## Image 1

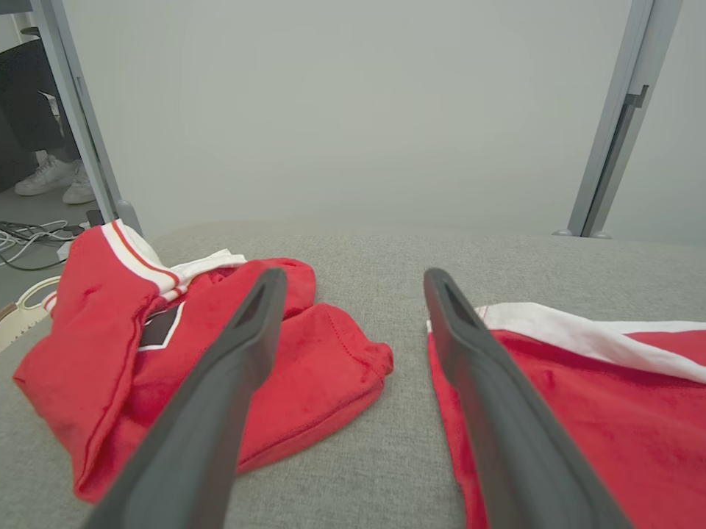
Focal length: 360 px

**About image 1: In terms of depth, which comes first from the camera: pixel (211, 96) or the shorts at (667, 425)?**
The shorts at (667, 425).

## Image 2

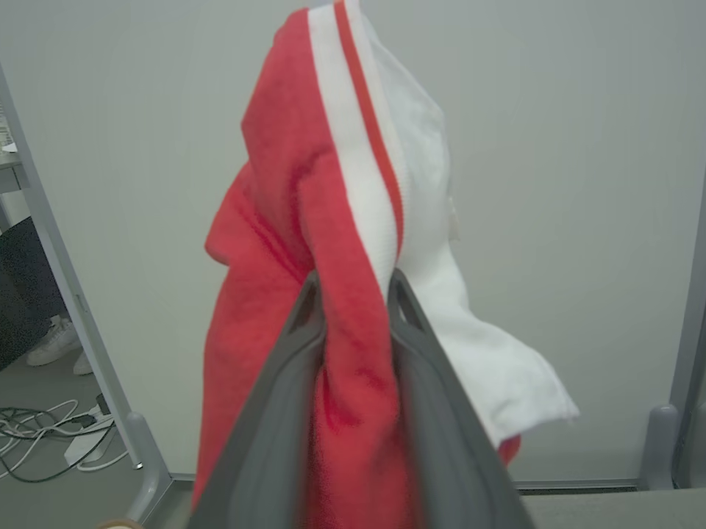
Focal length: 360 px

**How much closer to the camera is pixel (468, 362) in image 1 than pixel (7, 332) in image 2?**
1370mm.

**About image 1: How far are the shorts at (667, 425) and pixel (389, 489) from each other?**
Approx. 145mm.

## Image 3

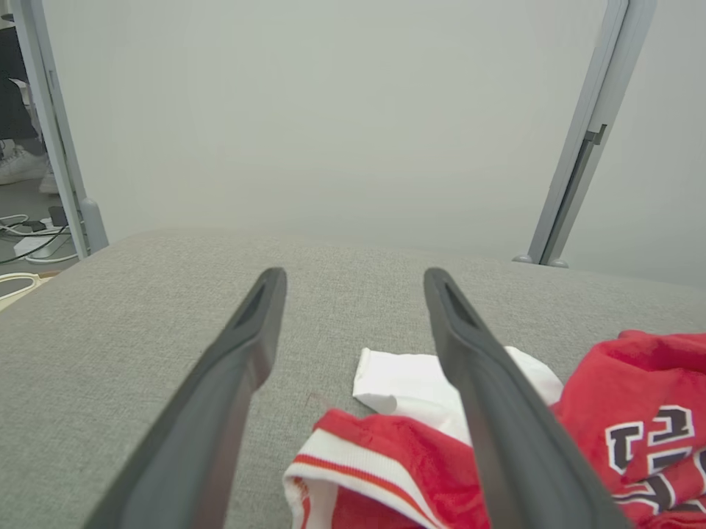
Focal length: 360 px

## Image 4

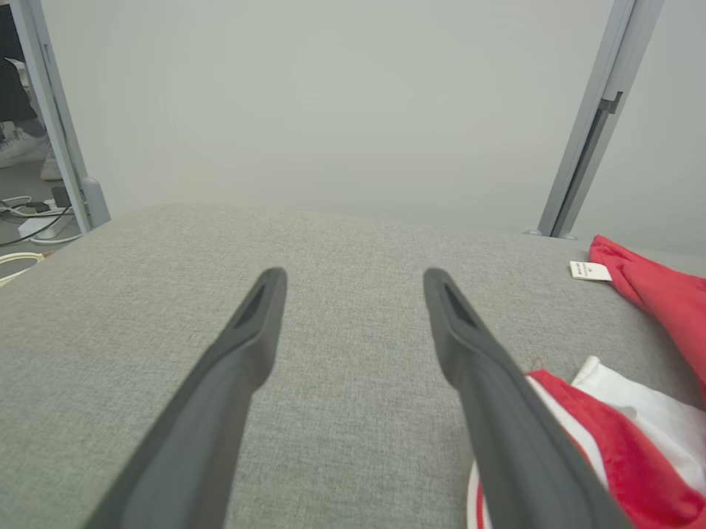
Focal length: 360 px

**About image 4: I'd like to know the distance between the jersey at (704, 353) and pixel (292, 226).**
Approx. 347mm.

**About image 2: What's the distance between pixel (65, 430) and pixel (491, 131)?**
Approx. 1347mm.

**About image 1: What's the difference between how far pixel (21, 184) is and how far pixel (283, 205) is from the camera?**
Approx. 748mm.

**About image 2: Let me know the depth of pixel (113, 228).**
Approx. 590mm.

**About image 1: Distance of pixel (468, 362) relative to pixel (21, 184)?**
Approx. 2055mm.

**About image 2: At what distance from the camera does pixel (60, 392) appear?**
Approx. 1259mm.

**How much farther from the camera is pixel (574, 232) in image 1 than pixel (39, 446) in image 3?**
472mm.

